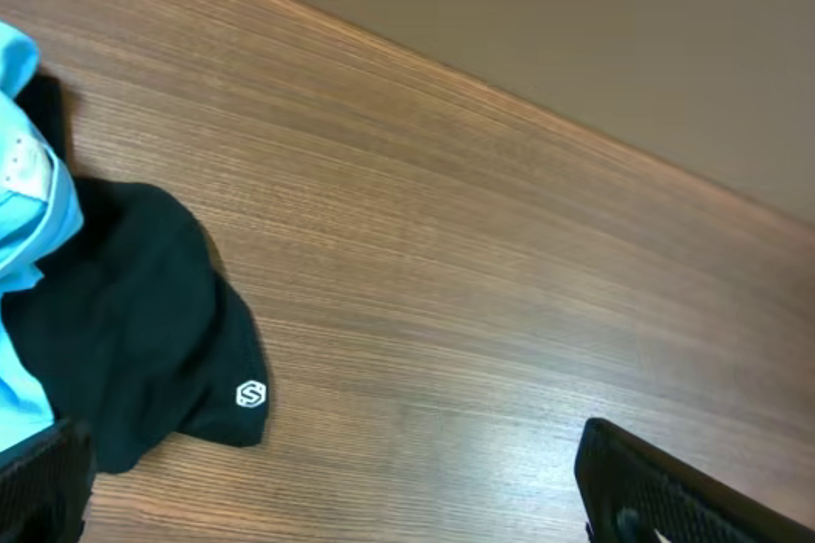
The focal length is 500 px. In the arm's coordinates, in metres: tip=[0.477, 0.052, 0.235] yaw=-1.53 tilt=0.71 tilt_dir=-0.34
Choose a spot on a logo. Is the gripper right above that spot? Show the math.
Logo: pixel (251, 393)
Where the gripper would land: (220, 387)
Error right in the image ≈ 0.019 m
Error up in the image ≈ -0.003 m
Image right, in the arm's axes = (cos(yaw), sin(yaw)) = (cos(-1.53), sin(-1.53)) = (0.041, -0.999)
Image up, in the arm's axes = (-sin(yaw), cos(yaw)) = (0.999, 0.041)
Move = error right * image right + error up * image up = 0.019 * (0.041, -0.999) + (-0.003) * (0.999, 0.041) = (-0.002, -0.019) m
Goal = tip + move = (0.477, 0.052) + (-0.002, -0.019) = (0.475, 0.033) m
Distance to move = sqrt((-0.002)^2 + (-0.019)^2) = 0.019 m
Lined up (within 0.02 m)? 0.019 < 0.02, so yes
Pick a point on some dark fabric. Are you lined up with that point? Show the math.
Dark fabric: pixel (130, 327)
Where the gripper would land: (220, 387)
Error right in the image ≈ -0.054 m
Error up in the image ≈ 0.034 m
Image right, in the arm's axes = (cos(yaw), sin(yaw)) = (cos(-1.53), sin(-1.53)) = (0.041, -0.999)
Image up, in the arm's axes = (-sin(yaw), cos(yaw)) = (0.999, 0.041)
Move = error right * image right + error up * image up = -0.054 * (0.041, -0.999) + 0.034 * (0.999, 0.041) = (0.032, 0.055) m
Goal = tip + move = (0.477, 0.052) + (0.032, 0.055) = (0.509, 0.107) m
Distance to move = sqrt(0.032^2 + 0.055^2) = 0.064 m
Lined up (within 0.02 m)? 0.064 >= 0.02, so no
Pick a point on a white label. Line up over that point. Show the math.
White label: pixel (23, 177)
Where the gripper would land: (220, 387)
Error right in the image ≈ -0.102 m
Error up in the image ≈ 0.098 m
Image right, in the arm's axes = (cos(yaw), sin(yaw)) = (cos(-1.53), sin(-1.53)) = (0.041, -0.999)
Image up, in the arm's axes = (-sin(yaw), cos(yaw)) = (0.999, 0.041)
Move = error right * image right + error up * image up = -0.102 * (0.041, -0.999) + 0.098 * (0.999, 0.041) = (0.094, 0.106) m
Goal = tip + move = (0.477, 0.052) + (0.094, 0.106) = (0.571, 0.158) m
Distance to move = sqrt(0.094^2 + 0.106^2) = 0.142 m
Already lined up (within 0.02 m)? 0.142 >= 0.02, so no
